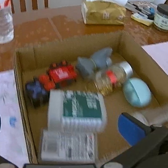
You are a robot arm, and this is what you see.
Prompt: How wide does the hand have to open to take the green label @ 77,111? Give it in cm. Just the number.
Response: 5.4

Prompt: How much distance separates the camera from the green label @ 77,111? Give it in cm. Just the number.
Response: 24.7

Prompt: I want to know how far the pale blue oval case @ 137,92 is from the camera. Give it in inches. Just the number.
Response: 11.8

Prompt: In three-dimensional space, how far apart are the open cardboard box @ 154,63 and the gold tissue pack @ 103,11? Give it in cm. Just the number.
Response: 27.1

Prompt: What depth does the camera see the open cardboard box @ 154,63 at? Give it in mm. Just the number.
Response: 309

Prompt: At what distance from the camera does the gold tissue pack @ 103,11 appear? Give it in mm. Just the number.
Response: 520

